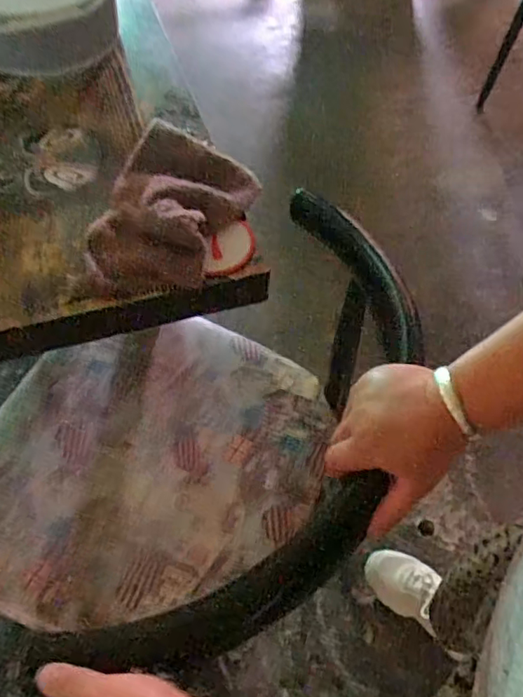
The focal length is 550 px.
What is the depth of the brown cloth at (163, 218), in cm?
54.7
